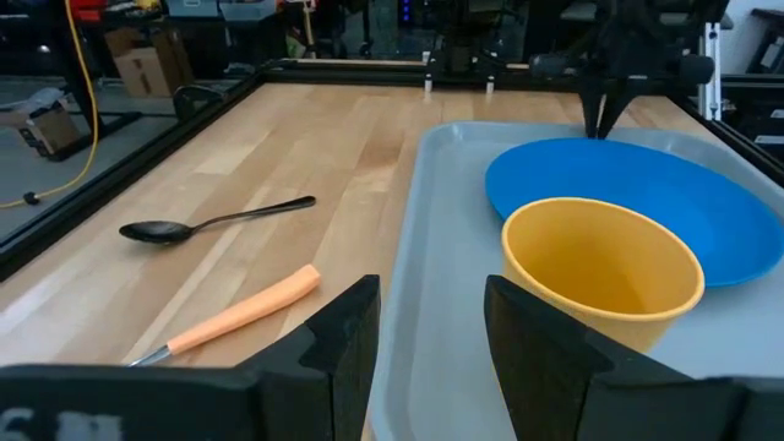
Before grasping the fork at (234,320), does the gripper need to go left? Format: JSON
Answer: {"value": true}
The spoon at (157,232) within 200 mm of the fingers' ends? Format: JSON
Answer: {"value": false}
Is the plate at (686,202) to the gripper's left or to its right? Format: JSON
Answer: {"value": "right"}
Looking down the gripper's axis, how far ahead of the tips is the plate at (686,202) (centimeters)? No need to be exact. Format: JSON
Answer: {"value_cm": 27}
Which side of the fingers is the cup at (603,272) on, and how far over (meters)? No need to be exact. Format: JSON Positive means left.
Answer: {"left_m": -0.10}
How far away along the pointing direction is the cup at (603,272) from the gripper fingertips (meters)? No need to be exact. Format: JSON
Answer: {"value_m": 0.09}
